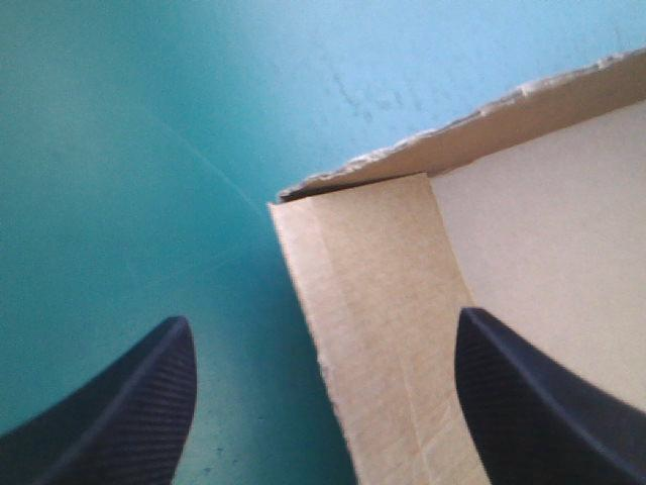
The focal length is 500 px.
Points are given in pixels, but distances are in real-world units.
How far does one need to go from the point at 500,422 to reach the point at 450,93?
21.4 centimetres

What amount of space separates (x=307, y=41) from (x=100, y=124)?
0.433 feet

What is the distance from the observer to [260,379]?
11.26 inches

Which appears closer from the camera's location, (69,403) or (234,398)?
(69,403)

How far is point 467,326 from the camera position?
110 mm

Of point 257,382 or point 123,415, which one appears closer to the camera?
point 123,415

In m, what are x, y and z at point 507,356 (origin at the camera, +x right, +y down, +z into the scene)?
(0.035, 0.026, 0.093)

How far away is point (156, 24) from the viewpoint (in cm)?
29.5

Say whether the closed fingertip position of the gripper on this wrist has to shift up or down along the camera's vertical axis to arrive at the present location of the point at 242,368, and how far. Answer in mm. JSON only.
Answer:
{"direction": "down", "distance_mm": 55}

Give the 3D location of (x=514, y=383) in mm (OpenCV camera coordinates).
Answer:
(34, 29, 88)

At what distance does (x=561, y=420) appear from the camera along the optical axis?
2.86 inches

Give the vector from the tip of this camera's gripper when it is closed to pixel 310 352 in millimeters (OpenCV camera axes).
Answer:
(-7, 45, 163)

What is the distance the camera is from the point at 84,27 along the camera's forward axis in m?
0.300

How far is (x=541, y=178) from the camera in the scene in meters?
0.266

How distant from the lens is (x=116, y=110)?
0.978ft

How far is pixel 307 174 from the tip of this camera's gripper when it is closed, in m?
0.174

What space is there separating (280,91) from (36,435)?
24.0cm

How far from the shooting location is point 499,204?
268 millimetres

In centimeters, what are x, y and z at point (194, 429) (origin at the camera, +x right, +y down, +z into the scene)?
(-7.2, 12.2, 29.0)

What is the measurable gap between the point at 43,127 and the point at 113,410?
275 mm

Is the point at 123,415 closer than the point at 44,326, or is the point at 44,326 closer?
the point at 123,415

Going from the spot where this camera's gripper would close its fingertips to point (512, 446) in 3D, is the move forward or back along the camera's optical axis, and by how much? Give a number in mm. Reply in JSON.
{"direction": "back", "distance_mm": 30}

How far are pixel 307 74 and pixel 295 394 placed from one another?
182mm

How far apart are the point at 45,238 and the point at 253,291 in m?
0.130

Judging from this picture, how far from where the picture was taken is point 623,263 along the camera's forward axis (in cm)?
25.9
